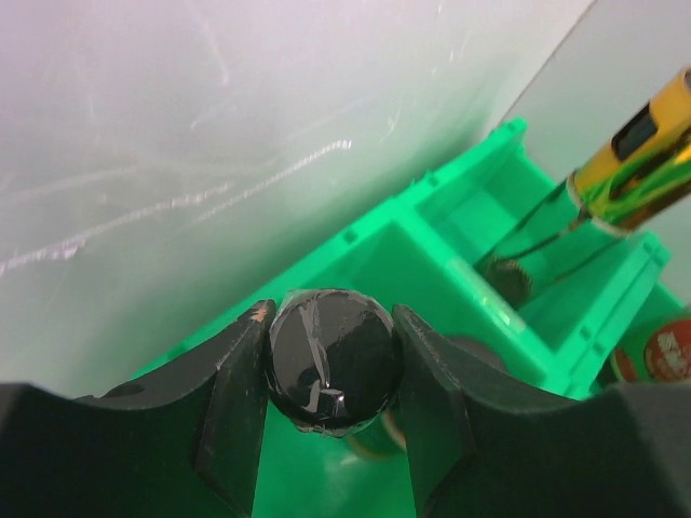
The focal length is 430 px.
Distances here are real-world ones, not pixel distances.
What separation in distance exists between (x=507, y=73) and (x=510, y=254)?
11.6cm

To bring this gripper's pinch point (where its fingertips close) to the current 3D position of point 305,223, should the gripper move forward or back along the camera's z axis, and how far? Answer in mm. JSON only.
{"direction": "forward", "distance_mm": 70}

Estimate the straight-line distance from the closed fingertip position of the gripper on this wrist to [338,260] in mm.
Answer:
50

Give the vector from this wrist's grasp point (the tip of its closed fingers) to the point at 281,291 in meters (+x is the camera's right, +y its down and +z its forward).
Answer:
(-0.022, -0.006, 0.028)

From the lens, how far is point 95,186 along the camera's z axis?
103 millimetres

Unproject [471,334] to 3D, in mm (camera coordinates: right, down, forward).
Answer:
(66, 35, 208)

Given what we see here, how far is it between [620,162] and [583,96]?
0.15 m

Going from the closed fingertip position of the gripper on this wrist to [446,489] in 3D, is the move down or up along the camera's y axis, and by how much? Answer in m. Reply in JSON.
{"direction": "down", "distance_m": 0.023}

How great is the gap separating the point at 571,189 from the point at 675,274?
0.18 meters

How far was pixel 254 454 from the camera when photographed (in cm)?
11.6

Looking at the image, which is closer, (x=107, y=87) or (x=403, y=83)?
(x=107, y=87)

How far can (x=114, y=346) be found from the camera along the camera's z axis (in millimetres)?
173

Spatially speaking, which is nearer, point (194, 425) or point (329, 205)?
point (194, 425)

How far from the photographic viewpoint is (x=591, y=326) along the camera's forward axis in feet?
0.70

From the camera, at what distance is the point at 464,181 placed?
275 millimetres

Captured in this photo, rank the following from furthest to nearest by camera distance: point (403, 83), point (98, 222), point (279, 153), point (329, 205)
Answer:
point (329, 205)
point (403, 83)
point (279, 153)
point (98, 222)

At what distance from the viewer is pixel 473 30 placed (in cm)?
18.4

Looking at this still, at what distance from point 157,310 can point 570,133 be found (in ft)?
1.04

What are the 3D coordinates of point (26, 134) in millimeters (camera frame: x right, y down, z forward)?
(-61, -25, 82)

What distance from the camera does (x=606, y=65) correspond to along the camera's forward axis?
0.930 ft

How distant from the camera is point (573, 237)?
22.2 centimetres

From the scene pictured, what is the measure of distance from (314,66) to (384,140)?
0.09 metres

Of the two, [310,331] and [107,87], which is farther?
[310,331]

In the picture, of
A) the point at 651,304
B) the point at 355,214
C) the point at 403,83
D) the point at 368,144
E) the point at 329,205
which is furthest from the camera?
the point at 651,304

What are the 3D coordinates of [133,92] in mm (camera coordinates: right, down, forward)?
(-44, -37, 91)

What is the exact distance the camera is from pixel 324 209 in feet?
0.73

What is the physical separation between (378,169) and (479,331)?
10.2 centimetres
